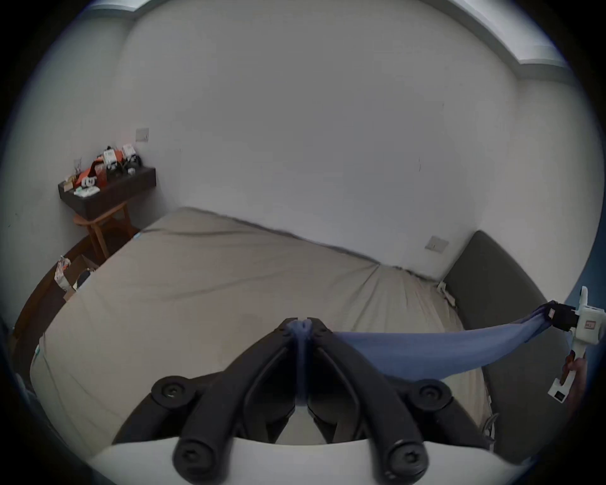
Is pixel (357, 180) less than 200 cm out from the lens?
Yes.
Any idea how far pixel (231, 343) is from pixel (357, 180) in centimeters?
Approximately 88.7 cm.
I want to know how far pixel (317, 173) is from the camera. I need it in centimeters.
Approximately 86.3 cm.
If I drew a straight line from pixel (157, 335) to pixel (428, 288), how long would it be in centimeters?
Approximately 141.9 cm.
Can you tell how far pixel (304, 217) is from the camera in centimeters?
Approximately 100.2 cm.
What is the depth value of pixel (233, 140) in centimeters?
Approximately 80.9 cm.
